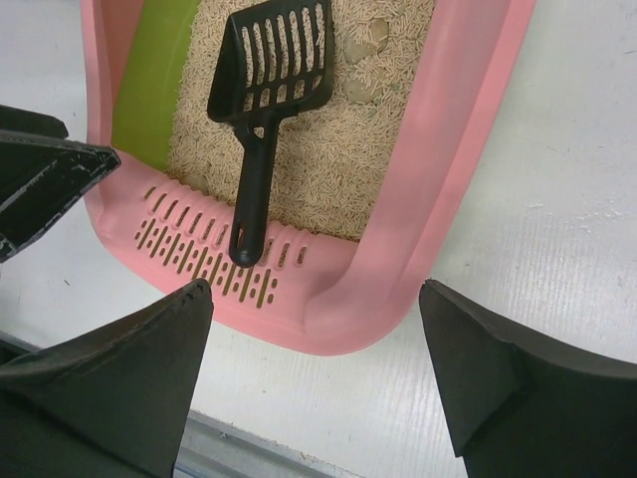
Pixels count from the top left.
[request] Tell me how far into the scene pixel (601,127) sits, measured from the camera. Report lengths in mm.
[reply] Looks like 260mm.
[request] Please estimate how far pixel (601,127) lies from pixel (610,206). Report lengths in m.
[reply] approx 0.054m
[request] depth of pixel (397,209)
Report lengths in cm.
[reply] That's 19.8cm.
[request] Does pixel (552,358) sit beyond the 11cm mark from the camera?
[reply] no
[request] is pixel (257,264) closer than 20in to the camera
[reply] yes
